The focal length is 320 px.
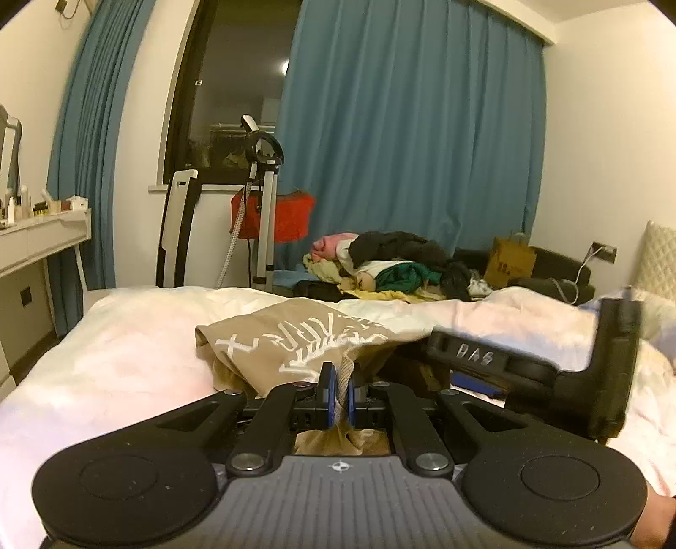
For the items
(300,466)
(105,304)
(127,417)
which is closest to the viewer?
(300,466)

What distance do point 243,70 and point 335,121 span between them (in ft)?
2.405

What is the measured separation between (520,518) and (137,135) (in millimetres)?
2027

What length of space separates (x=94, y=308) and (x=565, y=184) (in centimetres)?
231.1

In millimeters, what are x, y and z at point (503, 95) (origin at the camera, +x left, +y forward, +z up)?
(-982, 1516, 1247)

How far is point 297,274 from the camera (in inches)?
56.15

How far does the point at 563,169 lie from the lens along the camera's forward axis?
5.132ft

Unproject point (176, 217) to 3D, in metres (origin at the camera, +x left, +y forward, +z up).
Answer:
(0.737, 1.167, 0.319)

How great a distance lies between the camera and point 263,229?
117.3 centimetres

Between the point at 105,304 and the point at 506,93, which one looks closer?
the point at 105,304

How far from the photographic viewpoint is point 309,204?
1277mm

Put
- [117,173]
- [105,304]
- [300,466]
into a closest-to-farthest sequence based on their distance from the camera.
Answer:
[300,466], [105,304], [117,173]

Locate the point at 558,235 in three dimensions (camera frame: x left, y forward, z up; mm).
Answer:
(-1344, 1662, 362)

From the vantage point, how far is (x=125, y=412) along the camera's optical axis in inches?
10.40

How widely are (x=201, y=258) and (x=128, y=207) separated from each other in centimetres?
56.8

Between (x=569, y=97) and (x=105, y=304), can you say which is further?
(x=569, y=97)

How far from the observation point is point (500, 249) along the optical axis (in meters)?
1.707

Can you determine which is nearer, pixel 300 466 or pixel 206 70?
pixel 300 466

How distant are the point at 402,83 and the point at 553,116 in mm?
1116

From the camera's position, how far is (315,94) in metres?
1.398

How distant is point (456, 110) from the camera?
1534mm

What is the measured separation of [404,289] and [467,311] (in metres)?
0.612

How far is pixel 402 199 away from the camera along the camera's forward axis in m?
1.606
